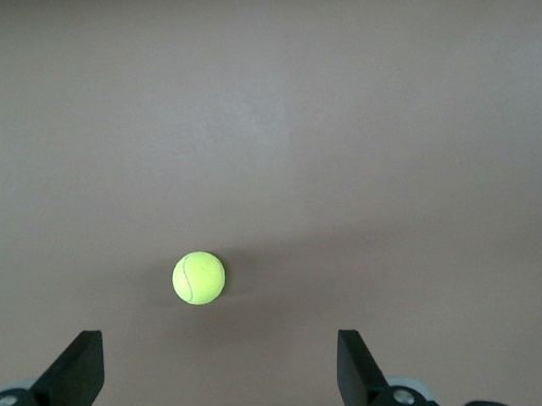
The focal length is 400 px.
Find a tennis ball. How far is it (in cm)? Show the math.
Pixel: (198, 275)
Edge pixels: (198, 251), (198, 304)
Apparent size = 304 - 251 = 53 px
Actual size: about 6.4 cm
Distance from the camera = focal length * actual size / apparent size = 400 * 6.4 / 53 = 48.3 cm
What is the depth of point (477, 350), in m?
0.547
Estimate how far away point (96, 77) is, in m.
0.534
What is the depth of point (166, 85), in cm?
53.5
